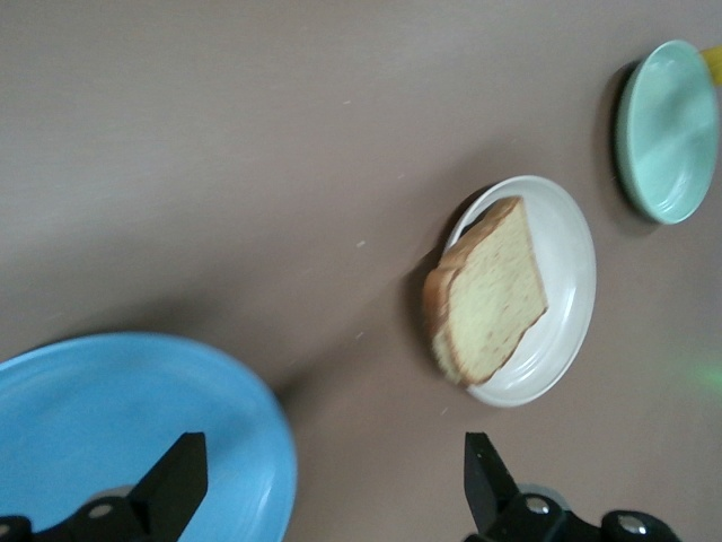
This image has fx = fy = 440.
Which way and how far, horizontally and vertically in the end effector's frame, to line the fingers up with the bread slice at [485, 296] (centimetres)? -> 10.1 centimetres to the right and 3.2 centimetres up
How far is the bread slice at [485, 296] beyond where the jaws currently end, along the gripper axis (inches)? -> 6.7 inches
